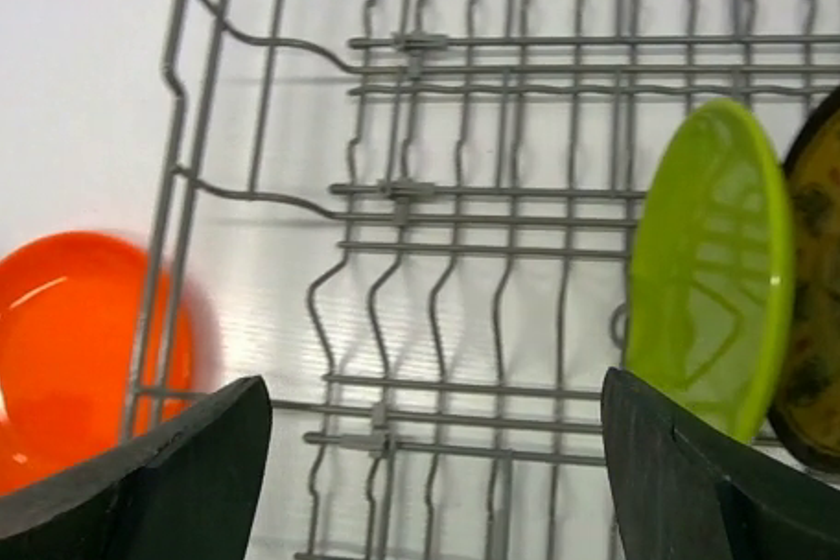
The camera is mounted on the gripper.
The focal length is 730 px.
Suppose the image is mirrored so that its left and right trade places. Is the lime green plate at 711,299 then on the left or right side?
left
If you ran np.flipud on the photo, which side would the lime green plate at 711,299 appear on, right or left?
right
